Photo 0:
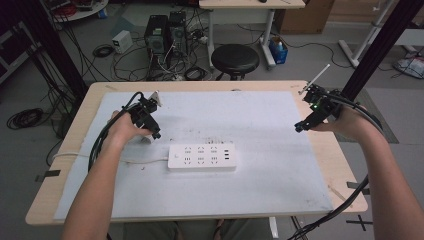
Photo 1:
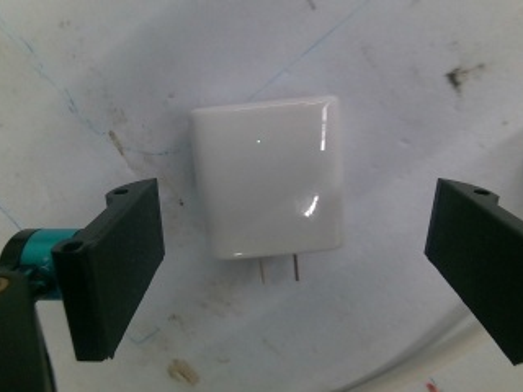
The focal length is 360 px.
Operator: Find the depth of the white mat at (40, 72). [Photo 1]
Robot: ~13 centimetres.
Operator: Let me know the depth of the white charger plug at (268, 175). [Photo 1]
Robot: ~11 centimetres.
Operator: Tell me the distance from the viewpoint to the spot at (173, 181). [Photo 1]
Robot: ~14 centimetres.
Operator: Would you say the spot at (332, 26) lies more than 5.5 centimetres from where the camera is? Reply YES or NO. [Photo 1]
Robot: YES.
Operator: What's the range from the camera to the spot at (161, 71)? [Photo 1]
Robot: ~13 centimetres.
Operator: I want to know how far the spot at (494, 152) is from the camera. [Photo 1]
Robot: ~13 centimetres.
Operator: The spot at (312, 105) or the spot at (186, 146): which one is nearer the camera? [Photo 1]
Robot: The spot at (312, 105).
